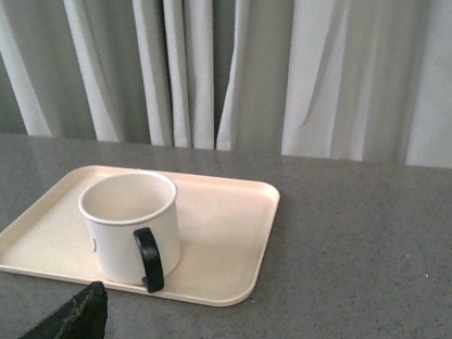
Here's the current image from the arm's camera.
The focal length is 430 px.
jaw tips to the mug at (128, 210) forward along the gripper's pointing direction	332 mm
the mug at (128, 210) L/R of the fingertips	Left
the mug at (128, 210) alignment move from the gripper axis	Left by 145 mm, then down by 180 mm
